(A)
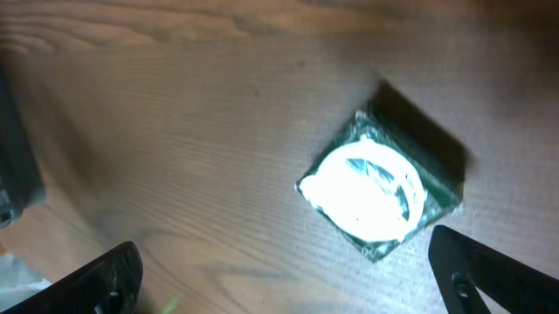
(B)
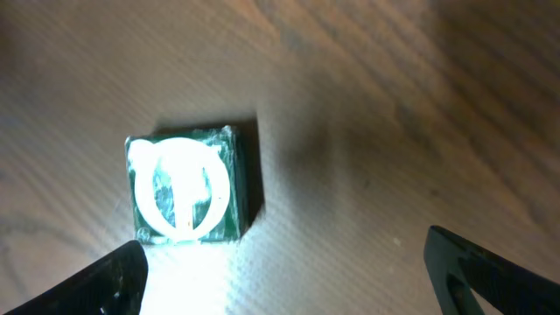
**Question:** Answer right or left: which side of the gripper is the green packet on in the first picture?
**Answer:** right

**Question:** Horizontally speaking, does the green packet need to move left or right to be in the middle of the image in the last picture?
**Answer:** right

